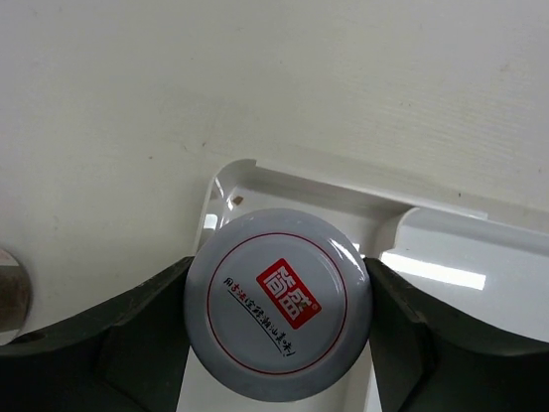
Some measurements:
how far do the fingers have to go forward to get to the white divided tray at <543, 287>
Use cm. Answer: 3.3
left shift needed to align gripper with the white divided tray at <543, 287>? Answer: Nope
